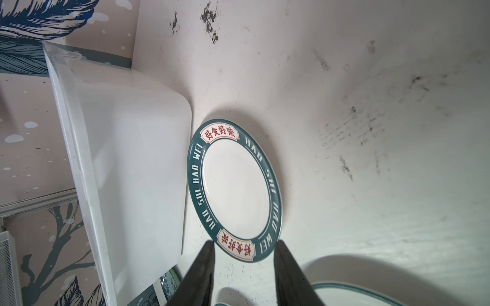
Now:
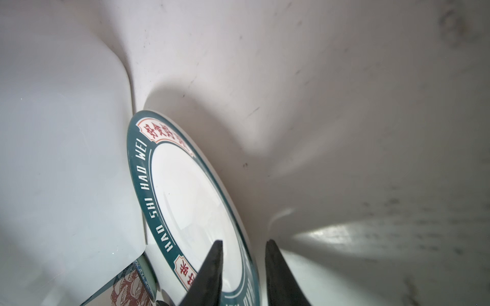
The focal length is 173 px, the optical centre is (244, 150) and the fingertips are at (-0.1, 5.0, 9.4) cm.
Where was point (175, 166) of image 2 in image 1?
[222, 157]
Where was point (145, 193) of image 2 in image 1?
[195, 186]
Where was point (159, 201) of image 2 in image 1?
[205, 191]
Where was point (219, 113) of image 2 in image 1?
[251, 113]
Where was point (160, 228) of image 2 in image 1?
[205, 212]
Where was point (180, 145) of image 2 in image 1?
[229, 136]
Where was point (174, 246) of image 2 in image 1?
[216, 224]
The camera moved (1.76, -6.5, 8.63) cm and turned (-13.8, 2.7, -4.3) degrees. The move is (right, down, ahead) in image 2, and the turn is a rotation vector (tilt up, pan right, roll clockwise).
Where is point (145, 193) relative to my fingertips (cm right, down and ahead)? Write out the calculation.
Match in image 1: (195, 186)
Lens distortion: small
Corrected for the turn = (195, 186) rotated by (13.8, -2.7, 4.3) degrees = (186, 140)
Disparity in y = 140 - 193 = -53 px
Pixels from centre = 140 - 150 = -10 px
Depth = (focal length · move down - pixels from centre · move ahead) / disparity = (173 · (-6.5) - (-10) · 8.63) / (-53) = (-1124.5 - (-86.3)) / (-53) = -1038.2 / (-53) = 19.6 cm
Right of the camera ≈ -11.3 cm
Down from the camera ≈ 4.5 cm
From the fingertips = (right, down, depth) - fingertips = (-11.3, 4.5, 19.6) - (-0.1, 5.0, 9.4) = (-11.2, -0.5, 10.2) cm
Between the fingers? no
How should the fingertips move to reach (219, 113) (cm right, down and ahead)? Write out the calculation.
Match in image 1: (251, 113)
Lens distortion: small
Corrected for the turn = (251, 113) rotated by (13.8, -2.7, 4.3) degrees = (248, 67)
Disparity in y = 67 - 113 = -46 px
Pixels from centre = 67 - 150 = -83 px
Depth = (focal length · move down - pixels from centre · move ahead) / disparity = (173 · (-6.5) - (-83) · 8.63) / (-46) = (-1124.5 - (-716.29)) / (-46) = -408.21 / (-46) = 8.9 cm
Right of the camera = (x - centre x) · depth / focal length = (219 - 244) · 8.9 / 173 = -1.3 cm
Down from the camera = (y - centre y) · depth / focal length = (113 - 150) · 8.9 / 173 = -1.9 cm
From the fingertips = (right, down, depth) - fingertips = (-1.3, -1.9, 8.9) - (-0.1, 5.0, 9.4) = (-1.2, -6.9, -0.5) cm
Between the fingers? no
